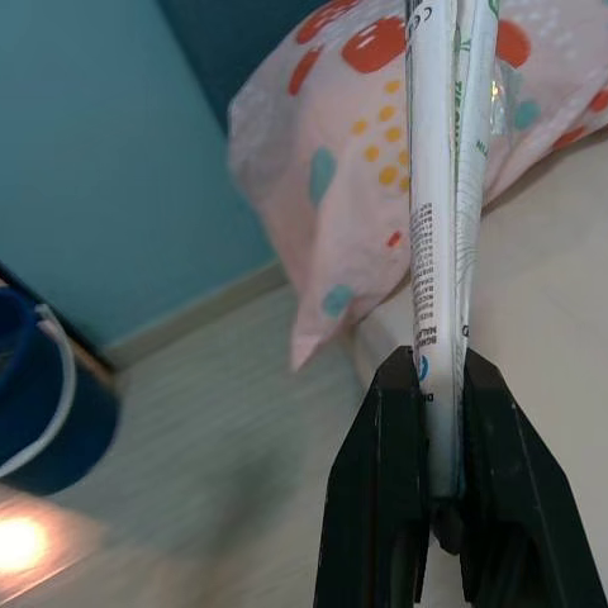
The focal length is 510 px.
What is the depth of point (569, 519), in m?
0.066
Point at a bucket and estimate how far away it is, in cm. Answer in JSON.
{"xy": [44, 418], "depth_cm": 80.7}
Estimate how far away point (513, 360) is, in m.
0.386
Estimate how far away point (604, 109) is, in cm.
44.3
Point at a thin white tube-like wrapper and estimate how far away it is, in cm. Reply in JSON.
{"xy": [445, 79], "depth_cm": 10.3}
